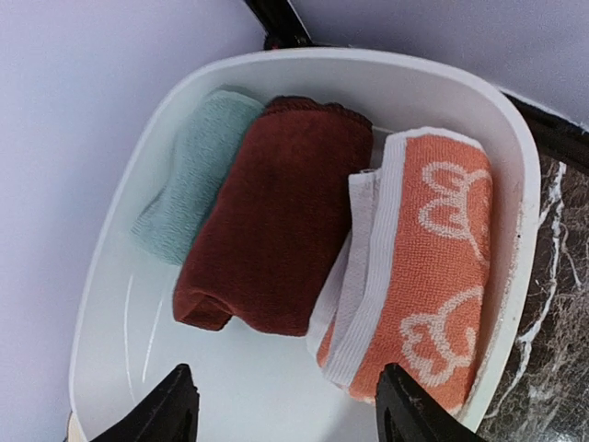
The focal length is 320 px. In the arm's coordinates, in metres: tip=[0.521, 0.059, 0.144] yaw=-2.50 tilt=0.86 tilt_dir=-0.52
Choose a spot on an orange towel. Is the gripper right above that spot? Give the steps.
Orange towel: at (416, 319)
Going straight down, the gripper lands at: (328, 365)
Offset right in the picture ≈ 0.040 m
Offset up in the picture ≈ 0.019 m
Picture right, in the arm's axes = (cos(yaw), sin(yaw)) = (cos(-2.50), sin(-2.50)) = (-0.801, -0.598)
Picture up, in the arm's axes = (-sin(yaw), cos(yaw)) = (0.598, -0.801)
Move = offset right · picture right + offset up · picture up = 0.040 · (-0.801, -0.598) + 0.019 · (0.598, -0.801) = (-0.021, -0.039) m
New position = tip + move = (0.521, 0.059) + (-0.021, -0.039) = (0.500, 0.020) m
Distance to move = √((-0.021)² + (-0.039)²) = 0.044 m
Lined up (within 0.02 m)? 0.044 ≥ 0.02, so no
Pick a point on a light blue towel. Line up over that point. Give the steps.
Light blue towel: at (207, 143)
Going straight down, the gripper lands at: (328, 365)
Offset right in the picture ≈ -0.090 m
Offset up in the picture ≈ 0.146 m
Picture right, in the arm's axes = (cos(yaw), sin(yaw)) = (cos(-2.50), sin(-2.50)) = (-0.801, -0.598)
Picture up, in the arm's axes = (-sin(yaw), cos(yaw)) = (0.598, -0.801)
Move = offset right · picture right + offset up · picture up = -0.090 · (-0.801, -0.598) + 0.146 · (0.598, -0.801) = (0.159, -0.063) m
New position = tip + move = (0.521, 0.059) + (0.159, -0.063) = (0.680, -0.004) m
Distance to move = √(0.159² + (-0.063)²) = 0.171 m
Lined up before the move (within 0.02 m)? 0.171 ≥ 0.02, so no
